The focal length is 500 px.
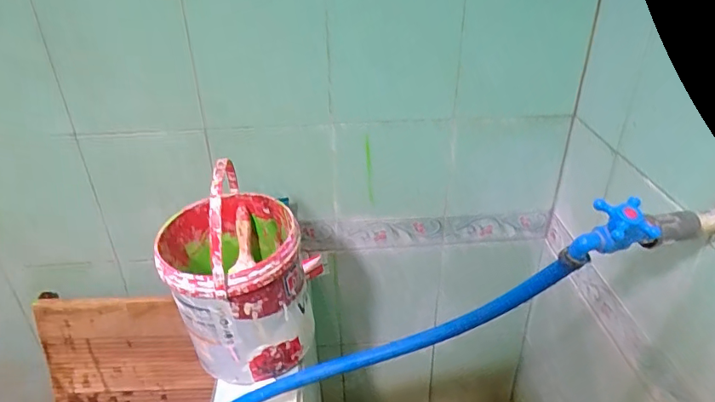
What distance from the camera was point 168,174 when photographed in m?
1.245

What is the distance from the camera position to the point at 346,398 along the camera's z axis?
3.939 ft

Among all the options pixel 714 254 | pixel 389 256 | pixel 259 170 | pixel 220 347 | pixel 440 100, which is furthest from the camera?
pixel 259 170

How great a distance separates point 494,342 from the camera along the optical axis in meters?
1.179

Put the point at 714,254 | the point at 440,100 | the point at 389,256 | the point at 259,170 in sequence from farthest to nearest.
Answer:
the point at 259,170, the point at 389,256, the point at 440,100, the point at 714,254

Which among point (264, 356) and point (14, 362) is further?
point (14, 362)

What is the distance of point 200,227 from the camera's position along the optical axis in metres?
0.743

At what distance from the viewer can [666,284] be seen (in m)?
0.654

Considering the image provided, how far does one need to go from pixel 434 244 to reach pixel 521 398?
20.81 inches

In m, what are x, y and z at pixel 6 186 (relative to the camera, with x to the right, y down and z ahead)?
(-0.650, -0.026, 0.918)

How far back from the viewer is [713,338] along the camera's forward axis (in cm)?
56.9

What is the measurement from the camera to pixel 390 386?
1190 mm

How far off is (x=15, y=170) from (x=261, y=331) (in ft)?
2.033

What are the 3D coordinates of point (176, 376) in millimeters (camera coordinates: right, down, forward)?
(-367, 355, 1006)

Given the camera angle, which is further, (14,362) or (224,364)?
(14,362)

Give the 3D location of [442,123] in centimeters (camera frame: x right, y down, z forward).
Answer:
(16.3, -14.9, 95.1)

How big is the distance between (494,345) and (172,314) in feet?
2.403

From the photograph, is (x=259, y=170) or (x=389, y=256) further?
(x=259, y=170)

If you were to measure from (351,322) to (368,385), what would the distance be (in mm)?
169

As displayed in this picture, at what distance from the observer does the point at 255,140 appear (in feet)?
3.271

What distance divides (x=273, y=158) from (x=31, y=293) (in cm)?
57.1

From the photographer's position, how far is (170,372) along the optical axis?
1002 mm

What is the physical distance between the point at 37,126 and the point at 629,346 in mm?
1026
